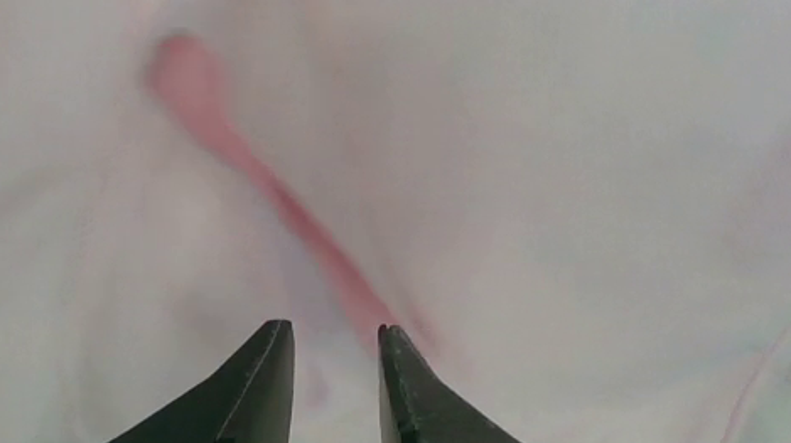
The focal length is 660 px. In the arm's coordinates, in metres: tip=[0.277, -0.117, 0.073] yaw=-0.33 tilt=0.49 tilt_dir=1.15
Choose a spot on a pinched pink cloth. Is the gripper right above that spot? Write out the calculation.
Pinched pink cloth: pixel (533, 91)
Spot straight below the gripper: (331, 232)
Gap right in the image: about 0.062 m
Gap up in the image: about 0.044 m
Image right, in the arm's axes = (cos(yaw), sin(yaw)) = (cos(-0.33), sin(-0.33)) = (0.946, -0.324)
Image up, in the arm's axes = (-sin(yaw), cos(yaw)) = (0.324, 0.946)
Move = gap right * image right + gap up * image up = 0.062 * (0.946, -0.324) + 0.044 * (0.324, 0.946) = (0.073, 0.022) m
New position = tip + move = (0.277, -0.117) + (0.073, 0.022) = (0.350, -0.095) m
Length of the move = sqrt(0.073^2 + 0.022^2) = 0.076 m
Lined up (within 0.02 m)? 0.076 >= 0.02, so no
